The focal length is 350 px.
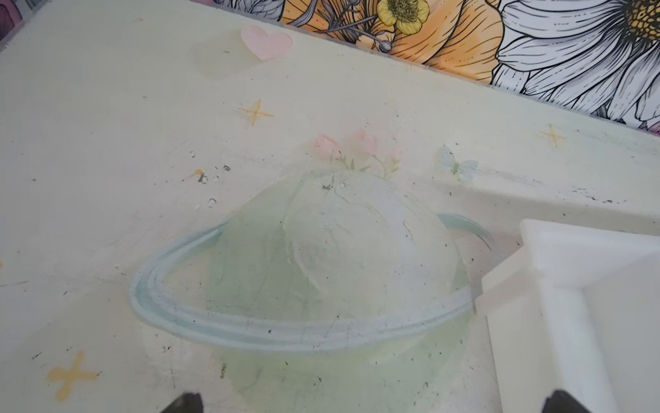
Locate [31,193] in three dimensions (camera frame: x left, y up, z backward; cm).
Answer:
(19.4, 0.7, -26.0)

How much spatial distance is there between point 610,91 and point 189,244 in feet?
1.639

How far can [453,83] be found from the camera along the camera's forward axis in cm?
38.6

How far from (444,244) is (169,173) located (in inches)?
8.65

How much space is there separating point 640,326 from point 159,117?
39.7 cm

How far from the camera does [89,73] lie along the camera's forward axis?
0.320 m

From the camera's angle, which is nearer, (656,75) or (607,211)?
(607,211)

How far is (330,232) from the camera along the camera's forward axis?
272 mm

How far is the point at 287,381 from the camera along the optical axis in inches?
8.55

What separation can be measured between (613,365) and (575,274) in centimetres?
6.9

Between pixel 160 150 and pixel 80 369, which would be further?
pixel 160 150

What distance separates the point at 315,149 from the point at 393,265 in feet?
0.386

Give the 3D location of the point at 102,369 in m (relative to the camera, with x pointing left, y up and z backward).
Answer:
(0.125, -0.086, -0.212)

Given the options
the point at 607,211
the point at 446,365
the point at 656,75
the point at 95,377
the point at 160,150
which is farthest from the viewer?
the point at 656,75

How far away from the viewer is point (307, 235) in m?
0.269

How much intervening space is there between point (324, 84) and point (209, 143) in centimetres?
12.5

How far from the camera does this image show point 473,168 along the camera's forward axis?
0.329m

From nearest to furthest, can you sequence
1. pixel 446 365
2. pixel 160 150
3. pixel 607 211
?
pixel 446 365 < pixel 160 150 < pixel 607 211

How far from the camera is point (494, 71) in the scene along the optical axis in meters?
0.414

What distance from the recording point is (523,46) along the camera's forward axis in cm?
38.4

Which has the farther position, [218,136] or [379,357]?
[218,136]

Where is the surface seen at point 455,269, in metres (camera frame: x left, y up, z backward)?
(-0.102, -0.048, -0.270)

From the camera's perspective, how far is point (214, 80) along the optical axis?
0.336 meters
